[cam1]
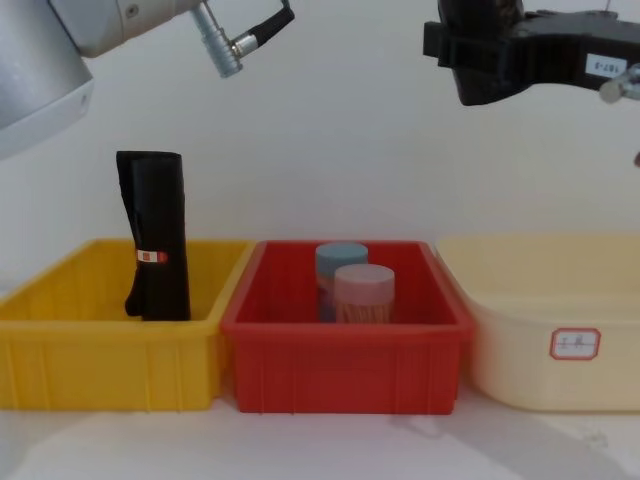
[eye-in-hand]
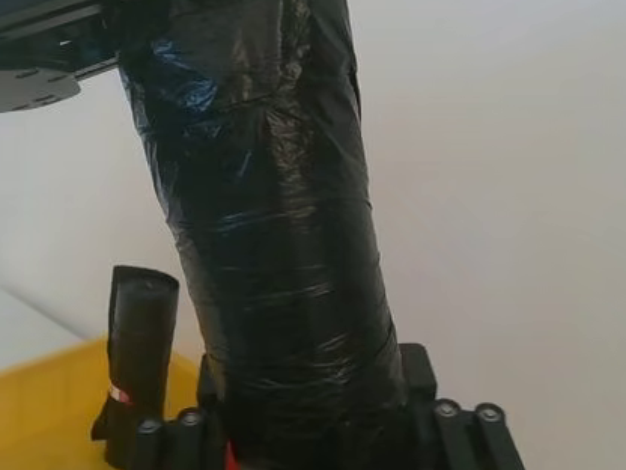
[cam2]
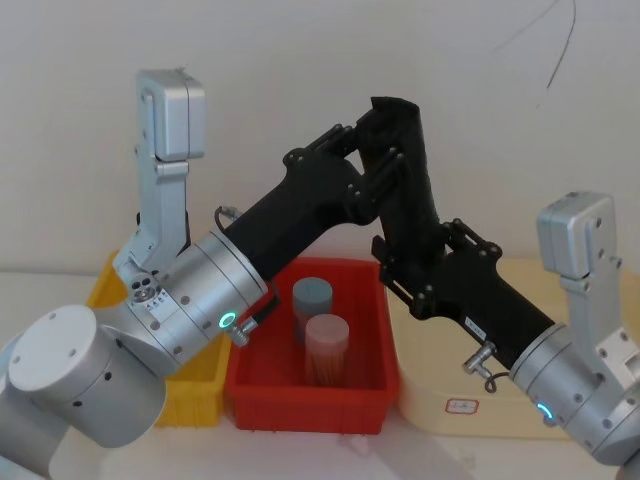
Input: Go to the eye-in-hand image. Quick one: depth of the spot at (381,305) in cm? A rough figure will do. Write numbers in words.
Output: Fourteen centimetres
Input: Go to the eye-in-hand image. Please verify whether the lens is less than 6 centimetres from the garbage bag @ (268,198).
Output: Nope
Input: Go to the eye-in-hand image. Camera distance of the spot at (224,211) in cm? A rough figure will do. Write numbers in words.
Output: Thirteen centimetres
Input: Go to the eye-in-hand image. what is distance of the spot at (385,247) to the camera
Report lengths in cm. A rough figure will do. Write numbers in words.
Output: Forty-five centimetres
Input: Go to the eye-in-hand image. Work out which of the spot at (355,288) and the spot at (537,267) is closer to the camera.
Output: The spot at (355,288)
